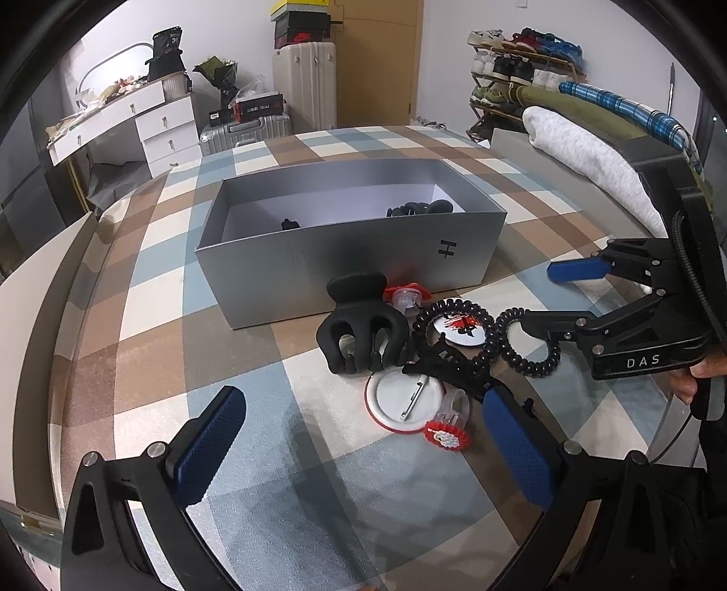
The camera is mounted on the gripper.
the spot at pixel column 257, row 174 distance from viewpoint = 7 inches.
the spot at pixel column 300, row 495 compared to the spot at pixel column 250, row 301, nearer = The spot at pixel column 300, row 495.
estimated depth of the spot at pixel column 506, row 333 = 7 inches.
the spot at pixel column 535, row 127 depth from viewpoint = 13 inches.
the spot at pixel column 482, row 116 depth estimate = 53 inches.
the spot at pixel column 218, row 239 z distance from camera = 6 inches.
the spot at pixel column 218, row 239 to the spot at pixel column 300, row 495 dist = 6 inches.
